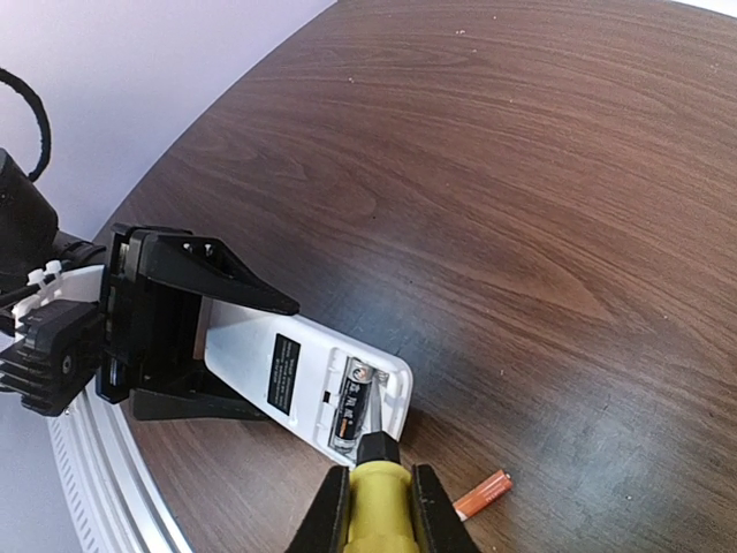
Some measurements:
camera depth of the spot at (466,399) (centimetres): 19.1
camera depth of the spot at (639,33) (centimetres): 28.0
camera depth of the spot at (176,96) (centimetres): 54.5
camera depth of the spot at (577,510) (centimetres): 14.0
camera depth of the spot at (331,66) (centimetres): 45.1
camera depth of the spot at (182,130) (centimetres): 57.9
